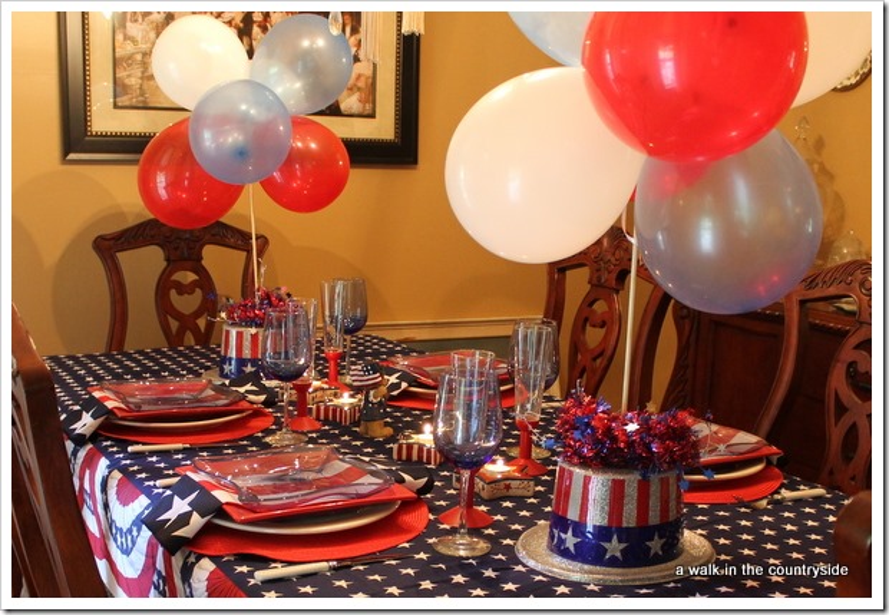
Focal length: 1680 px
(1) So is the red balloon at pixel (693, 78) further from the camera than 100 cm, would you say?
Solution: yes
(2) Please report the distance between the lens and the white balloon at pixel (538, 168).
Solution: It's roughly 218 cm from the lens.
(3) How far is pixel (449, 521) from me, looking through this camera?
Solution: That's 212 cm.
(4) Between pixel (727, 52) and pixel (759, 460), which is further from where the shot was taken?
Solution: Pixel (759, 460) is further away.
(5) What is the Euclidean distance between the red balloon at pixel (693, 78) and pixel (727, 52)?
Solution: About 5 cm.
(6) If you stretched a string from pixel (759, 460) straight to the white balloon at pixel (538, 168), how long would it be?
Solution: I'd say 55 cm.
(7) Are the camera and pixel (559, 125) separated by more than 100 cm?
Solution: yes
